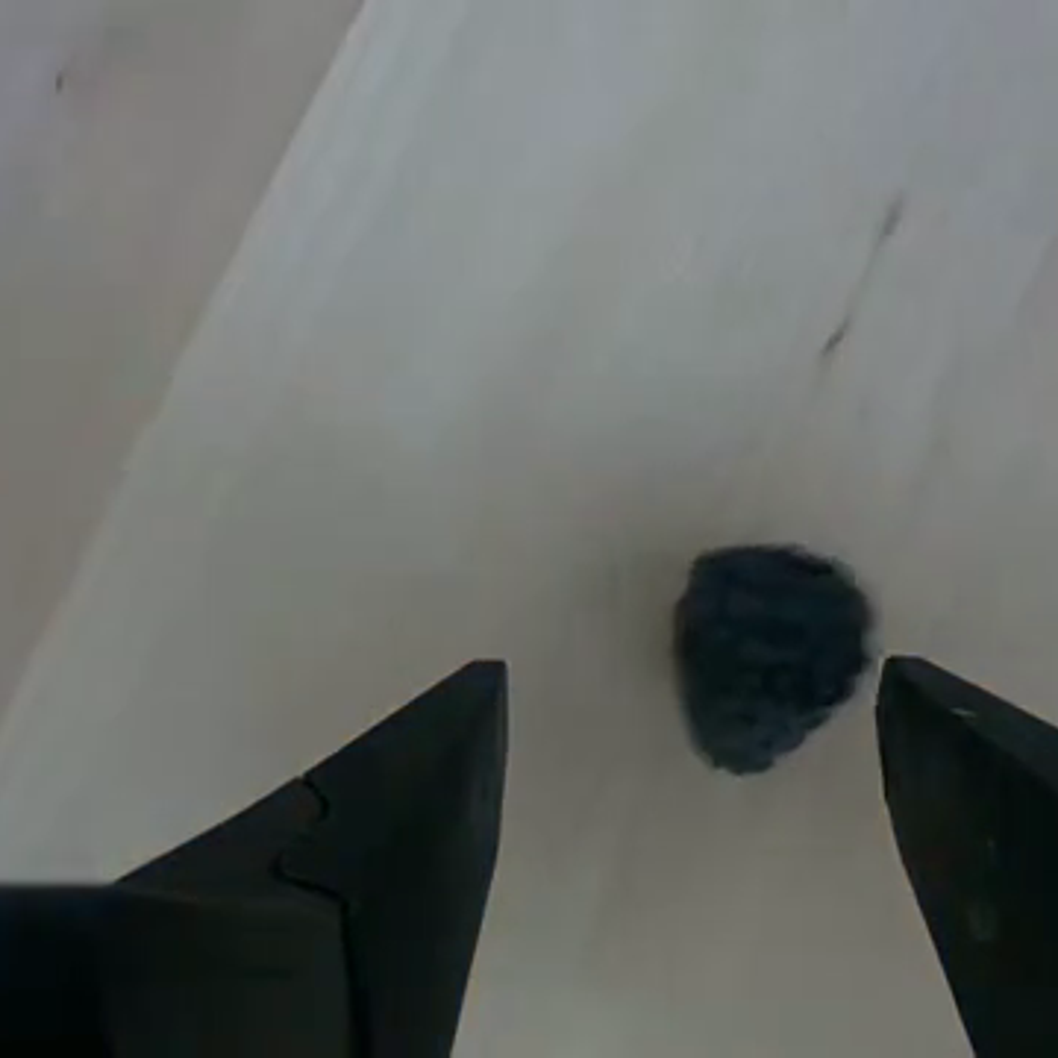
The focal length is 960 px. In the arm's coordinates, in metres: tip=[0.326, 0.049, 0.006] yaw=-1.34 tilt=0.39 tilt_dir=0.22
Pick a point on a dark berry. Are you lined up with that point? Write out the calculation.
Dark berry: pixel (771, 653)
Going straight down, the gripper lands at: (667, 701)
Offset right in the picture ~ 0.011 m
Offset up in the picture ~ 0.006 m
Picture right, in the arm's axes = (cos(yaw), sin(yaw)) = (cos(-1.34), sin(-1.34)) = (0.229, -0.973)
Picture up, in the arm's axes = (-sin(yaw), cos(yaw)) = (0.973, 0.229)
Move = offset right * picture right + offset up * picture up = 0.011 * (0.229, -0.973) + 0.006 * (0.973, 0.229) = (0.008, -0.009) m
Goal = tip + move = (0.326, 0.049) + (0.008, -0.009) = (0.334, 0.040) m
Length of the move = sqrt(0.008**2 + (-0.009)**2) = 0.012 m
Lined up (within 0.02 m)? 0.012 < 0.02, so yes
